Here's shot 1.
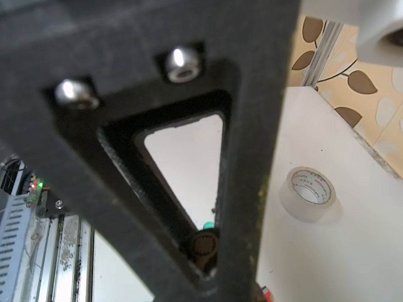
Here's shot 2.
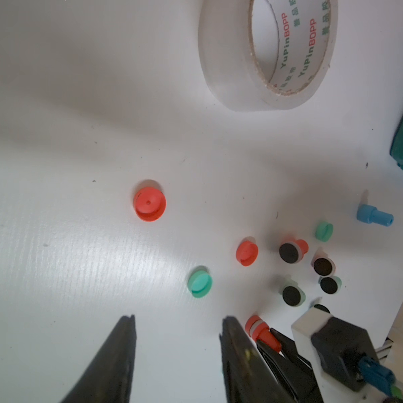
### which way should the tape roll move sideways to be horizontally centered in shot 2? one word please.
left

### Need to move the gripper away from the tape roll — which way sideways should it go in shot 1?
left

